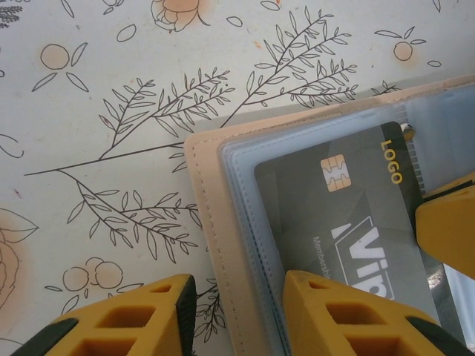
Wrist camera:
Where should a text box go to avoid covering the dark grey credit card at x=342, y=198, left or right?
Left
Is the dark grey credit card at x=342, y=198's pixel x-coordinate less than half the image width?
No
